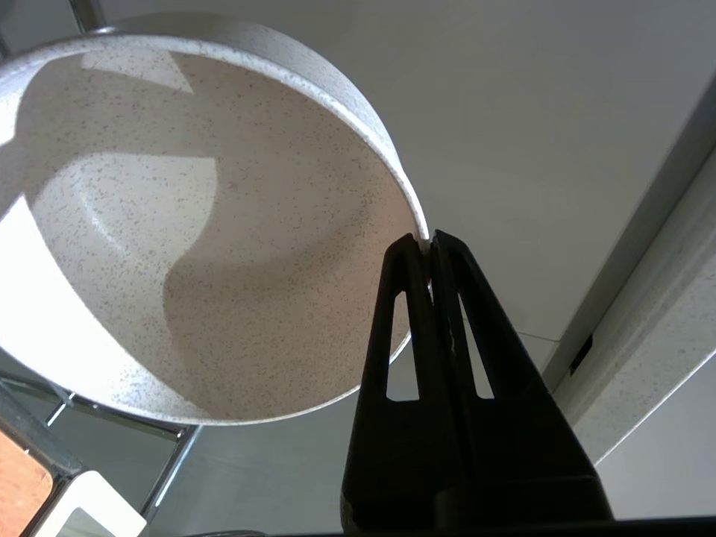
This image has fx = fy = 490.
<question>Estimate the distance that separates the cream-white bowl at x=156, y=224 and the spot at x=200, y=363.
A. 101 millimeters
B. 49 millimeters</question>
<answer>B.</answer>
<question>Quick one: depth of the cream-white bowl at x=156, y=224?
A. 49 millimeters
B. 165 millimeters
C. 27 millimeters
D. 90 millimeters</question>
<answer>B.</answer>
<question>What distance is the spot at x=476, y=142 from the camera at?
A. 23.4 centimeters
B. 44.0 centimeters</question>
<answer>A.</answer>
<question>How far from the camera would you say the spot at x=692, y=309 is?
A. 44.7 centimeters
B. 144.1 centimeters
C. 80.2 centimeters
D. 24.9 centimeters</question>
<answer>D.</answer>
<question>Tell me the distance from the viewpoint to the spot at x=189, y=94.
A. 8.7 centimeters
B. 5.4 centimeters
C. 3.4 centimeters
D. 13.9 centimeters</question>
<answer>D.</answer>
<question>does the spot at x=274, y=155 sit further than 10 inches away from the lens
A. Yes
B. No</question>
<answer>B.</answer>
